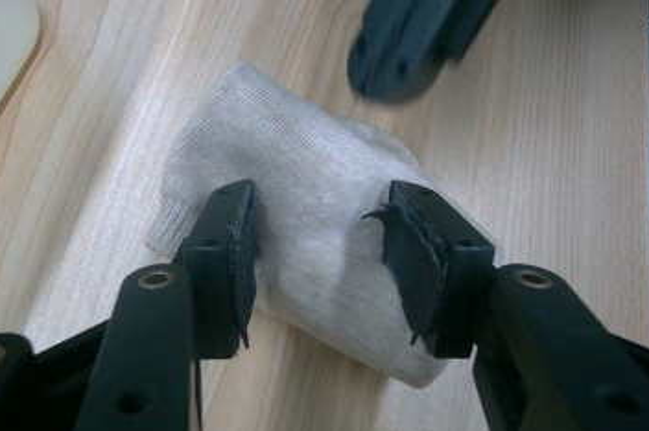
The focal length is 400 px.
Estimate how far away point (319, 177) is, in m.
0.10
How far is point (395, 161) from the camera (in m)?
0.10
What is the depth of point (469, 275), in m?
0.07
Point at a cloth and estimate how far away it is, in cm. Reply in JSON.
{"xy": [321, 163], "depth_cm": 10.0}
